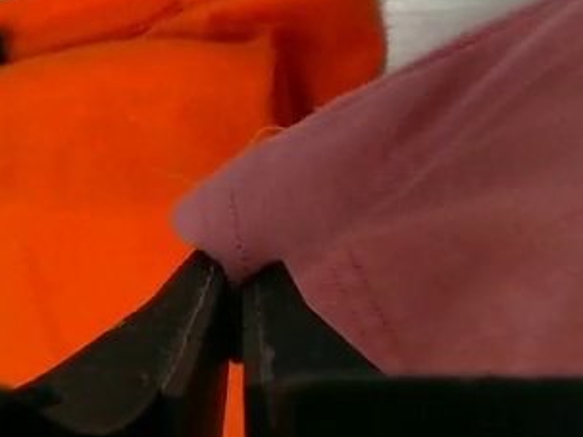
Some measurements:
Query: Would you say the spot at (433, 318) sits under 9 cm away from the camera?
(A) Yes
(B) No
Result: B
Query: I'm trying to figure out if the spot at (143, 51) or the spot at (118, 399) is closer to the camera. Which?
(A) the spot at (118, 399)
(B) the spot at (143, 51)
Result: A
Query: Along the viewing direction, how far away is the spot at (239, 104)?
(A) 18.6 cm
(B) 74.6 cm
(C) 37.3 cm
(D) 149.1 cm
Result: A
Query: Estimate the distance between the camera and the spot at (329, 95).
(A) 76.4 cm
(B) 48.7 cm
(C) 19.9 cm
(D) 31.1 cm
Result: C
